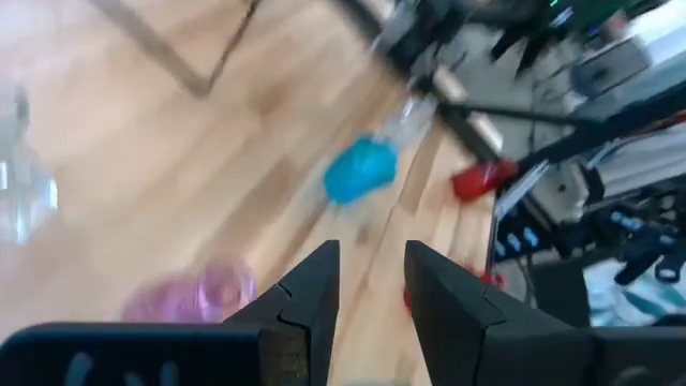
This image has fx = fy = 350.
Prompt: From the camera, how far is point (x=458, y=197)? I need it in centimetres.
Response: 67.1cm, roughly.

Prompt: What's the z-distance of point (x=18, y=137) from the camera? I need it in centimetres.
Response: Depth: 28.2cm.

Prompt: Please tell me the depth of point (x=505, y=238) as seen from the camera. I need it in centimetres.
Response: 89.0cm from the camera.

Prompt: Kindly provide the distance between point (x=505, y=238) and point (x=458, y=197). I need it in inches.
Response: ~12.3in

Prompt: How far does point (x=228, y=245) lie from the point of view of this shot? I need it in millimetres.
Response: Looks like 355mm.

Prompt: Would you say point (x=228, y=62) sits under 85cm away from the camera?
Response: yes

